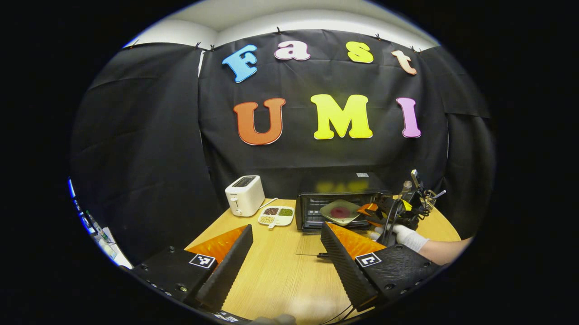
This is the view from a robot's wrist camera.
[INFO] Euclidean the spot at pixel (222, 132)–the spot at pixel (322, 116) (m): 0.557
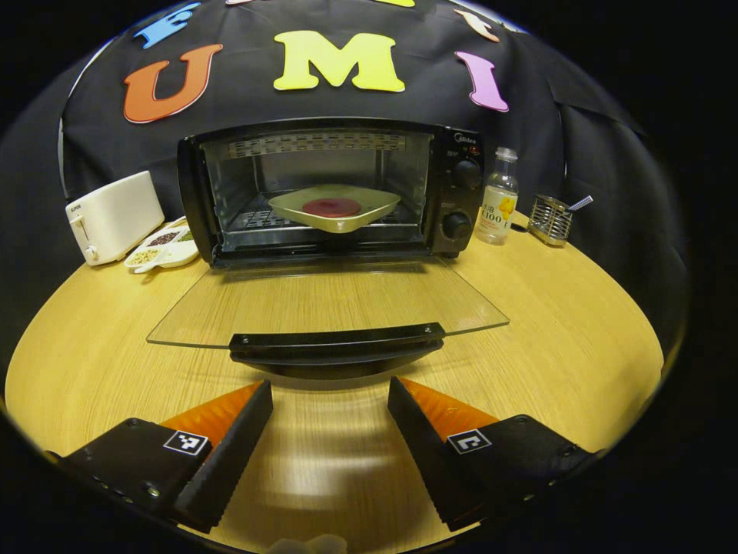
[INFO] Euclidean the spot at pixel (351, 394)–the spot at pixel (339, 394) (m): 0.008
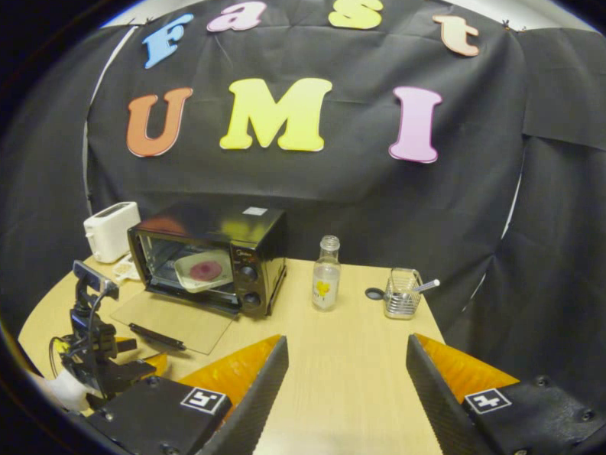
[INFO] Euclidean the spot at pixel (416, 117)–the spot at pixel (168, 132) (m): 0.906
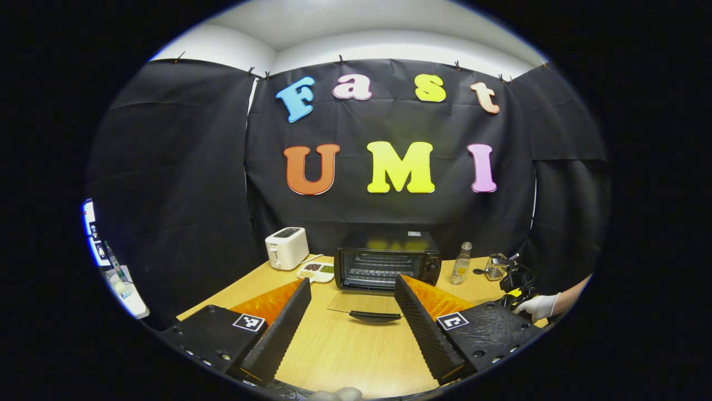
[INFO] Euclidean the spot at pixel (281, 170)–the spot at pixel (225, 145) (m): 0.347
